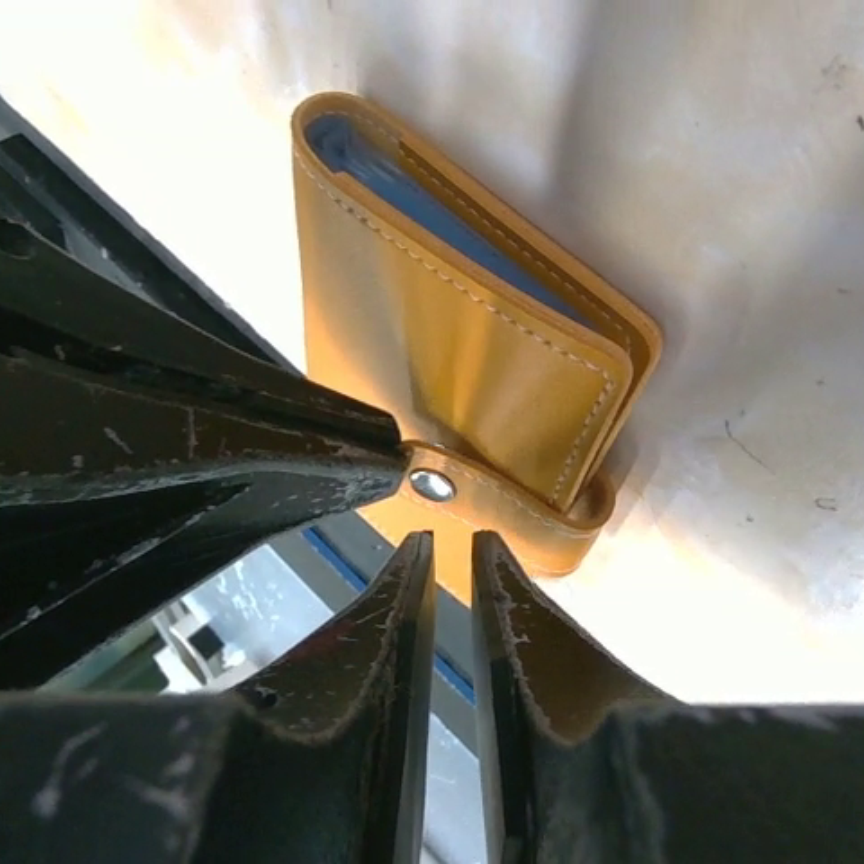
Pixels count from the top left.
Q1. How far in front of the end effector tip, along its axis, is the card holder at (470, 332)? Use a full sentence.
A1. Only counting the approach direction, the card holder at (470, 332) is forward of the fingertip plane by 1.3 centimetres.

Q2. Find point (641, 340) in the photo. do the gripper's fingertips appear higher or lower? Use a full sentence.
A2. The gripper's fingertips are lower in the photo.

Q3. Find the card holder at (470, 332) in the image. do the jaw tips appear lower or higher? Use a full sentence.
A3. In the image, the jaw tips appear lower than the card holder at (470, 332).

